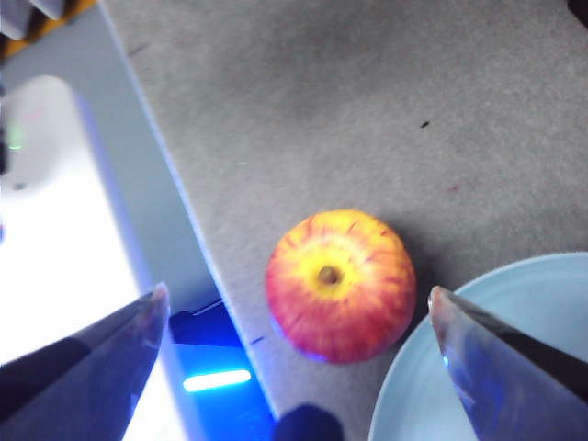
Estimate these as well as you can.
closer one (the apple located at (340, 284), point (180, 150)) ... The apple located at (340, 284)
point (557, 386) camera range ... 0.06m
more remote of point (175, 341) and point (447, 268) ... Point (447, 268)
distance the apple located at (340, 284) to point (447, 268) ... 0.08m
camera-to-point (400, 414) distance ... 0.20m
distance from camera to point (495, 331) ... 0.08m
